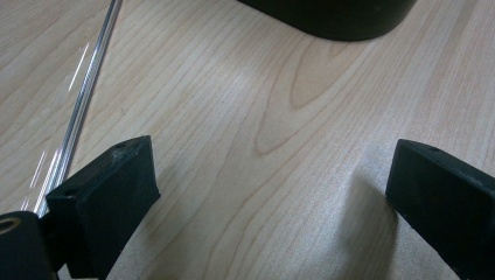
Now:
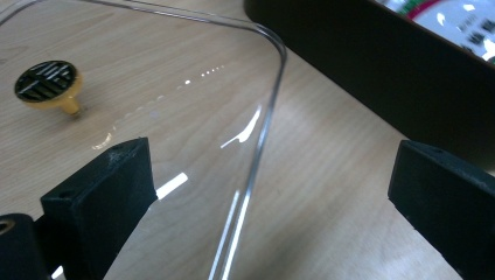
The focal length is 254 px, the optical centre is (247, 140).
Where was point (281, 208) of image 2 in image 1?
[126, 129]
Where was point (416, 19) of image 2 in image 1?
out of view
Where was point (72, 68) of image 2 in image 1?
out of view
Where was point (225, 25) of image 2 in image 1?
out of view
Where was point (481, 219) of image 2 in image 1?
on the gripper
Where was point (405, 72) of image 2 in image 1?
out of view
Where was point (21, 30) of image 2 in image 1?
out of view
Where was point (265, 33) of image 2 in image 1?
out of view
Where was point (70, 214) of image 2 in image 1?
on the gripper
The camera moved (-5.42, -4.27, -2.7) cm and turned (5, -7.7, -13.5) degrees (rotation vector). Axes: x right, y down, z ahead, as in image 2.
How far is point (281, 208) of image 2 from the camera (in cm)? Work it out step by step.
Match in image 1: (126, 129)
Lens distortion: small
Without the rotation = (126, 129) rotated by (-5, 7.7, 13.5) degrees = (169, 128)
Parallax in x = 169 - 281 = -112 px
Pixels from centre = 169 - 247 = -78 px
Depth = (focal length * move right - pixels from centre * move ahead) / parallax = (254 * (-5.42) - (-78) * (-2.7)) / (-112) = (-1376.68 - 210.6) / (-112) = -1587.28 / (-112) = 14.2 cm
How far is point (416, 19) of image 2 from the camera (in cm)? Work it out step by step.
Match in image 1: out of view, so can't triangulate
Depth ≈ 15.3 cm
